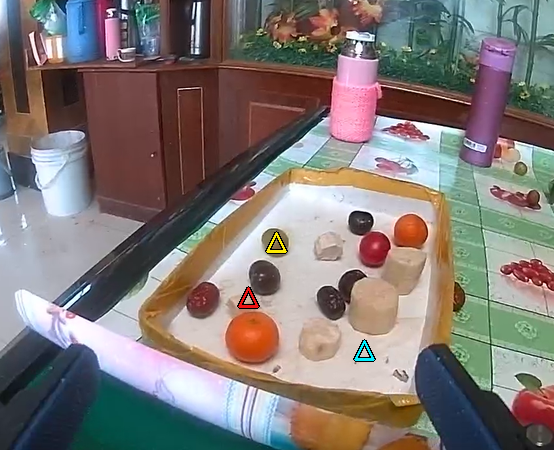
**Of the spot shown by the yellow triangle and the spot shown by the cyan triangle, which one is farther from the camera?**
My answer is the spot shown by the yellow triangle.

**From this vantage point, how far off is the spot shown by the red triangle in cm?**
It's roughly 30.7 centimetres from the lens.

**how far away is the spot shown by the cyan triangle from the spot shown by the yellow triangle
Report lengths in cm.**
13.2 centimetres or so.

